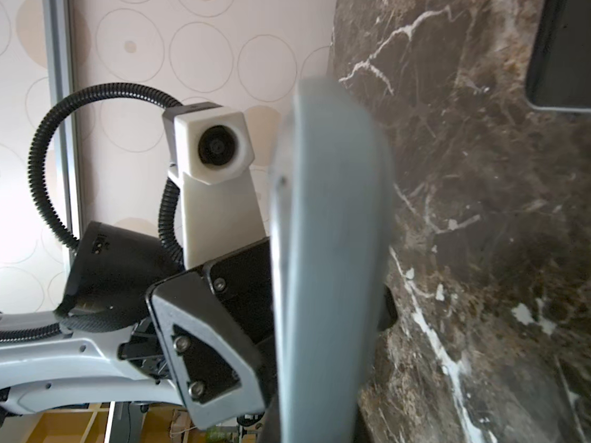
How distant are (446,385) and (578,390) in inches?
3.32

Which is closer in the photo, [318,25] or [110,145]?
[318,25]

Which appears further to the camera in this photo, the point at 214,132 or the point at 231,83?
the point at 231,83

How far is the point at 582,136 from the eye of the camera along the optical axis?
122 millimetres

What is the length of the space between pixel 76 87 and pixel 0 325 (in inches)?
15.72

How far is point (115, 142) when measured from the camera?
0.636 meters

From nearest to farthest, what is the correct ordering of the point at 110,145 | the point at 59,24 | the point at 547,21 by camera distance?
the point at 547,21, the point at 59,24, the point at 110,145

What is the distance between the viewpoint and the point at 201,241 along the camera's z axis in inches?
7.69

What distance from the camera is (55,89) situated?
572mm

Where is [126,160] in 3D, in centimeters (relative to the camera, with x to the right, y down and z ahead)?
(-29.9, -10.3, 64.9)

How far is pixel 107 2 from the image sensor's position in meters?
0.560

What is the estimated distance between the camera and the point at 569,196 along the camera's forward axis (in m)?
0.126

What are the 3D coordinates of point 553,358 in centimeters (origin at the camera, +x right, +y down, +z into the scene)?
(9.7, 4.8, 13.0)

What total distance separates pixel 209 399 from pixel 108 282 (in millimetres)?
120

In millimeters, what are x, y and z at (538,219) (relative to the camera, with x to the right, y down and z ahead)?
(100, -1, 140)

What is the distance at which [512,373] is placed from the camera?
0.150 m

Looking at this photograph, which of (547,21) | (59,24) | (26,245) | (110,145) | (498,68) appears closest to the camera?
(547,21)

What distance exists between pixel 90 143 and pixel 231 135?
555 millimetres

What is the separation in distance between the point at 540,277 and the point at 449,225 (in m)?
0.068

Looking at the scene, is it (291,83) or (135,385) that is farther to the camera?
(291,83)

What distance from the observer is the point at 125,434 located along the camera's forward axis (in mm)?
942

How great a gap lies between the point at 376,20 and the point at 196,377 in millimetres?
337

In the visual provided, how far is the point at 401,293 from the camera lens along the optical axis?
0.259 meters
